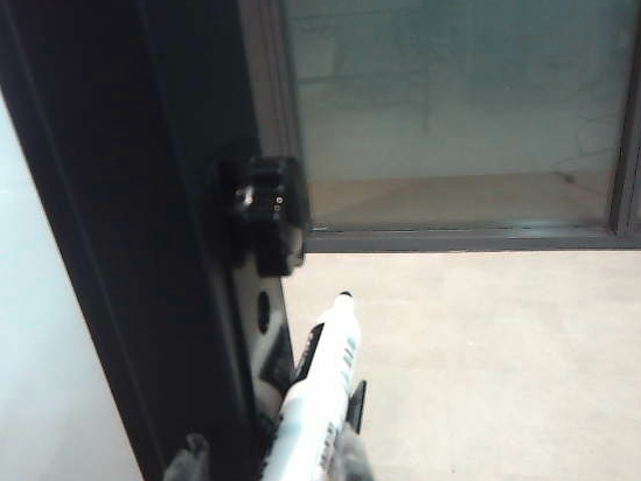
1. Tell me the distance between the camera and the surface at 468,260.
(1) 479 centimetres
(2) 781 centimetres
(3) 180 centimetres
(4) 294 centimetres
3
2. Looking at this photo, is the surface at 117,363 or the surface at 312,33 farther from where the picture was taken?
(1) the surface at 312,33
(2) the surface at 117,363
1
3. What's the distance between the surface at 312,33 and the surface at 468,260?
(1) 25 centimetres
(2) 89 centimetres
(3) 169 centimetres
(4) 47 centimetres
2
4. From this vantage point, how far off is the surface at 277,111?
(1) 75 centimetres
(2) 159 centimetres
2
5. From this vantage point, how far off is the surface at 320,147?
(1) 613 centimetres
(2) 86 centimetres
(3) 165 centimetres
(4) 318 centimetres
3
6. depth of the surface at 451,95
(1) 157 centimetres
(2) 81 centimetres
1
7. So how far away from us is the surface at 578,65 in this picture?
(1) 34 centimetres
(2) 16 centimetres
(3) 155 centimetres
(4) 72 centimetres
3
